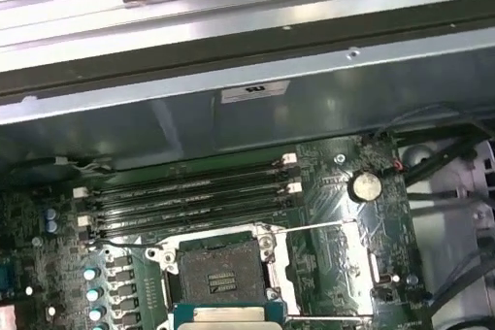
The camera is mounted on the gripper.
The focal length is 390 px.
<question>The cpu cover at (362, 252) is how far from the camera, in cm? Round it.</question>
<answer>28 centimeters.</answer>
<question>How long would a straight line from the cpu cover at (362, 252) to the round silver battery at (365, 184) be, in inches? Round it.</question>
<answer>2 inches.</answer>
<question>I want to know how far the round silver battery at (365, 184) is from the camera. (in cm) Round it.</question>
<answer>27 centimeters.</answer>
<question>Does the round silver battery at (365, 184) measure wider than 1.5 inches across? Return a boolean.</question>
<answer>False</answer>
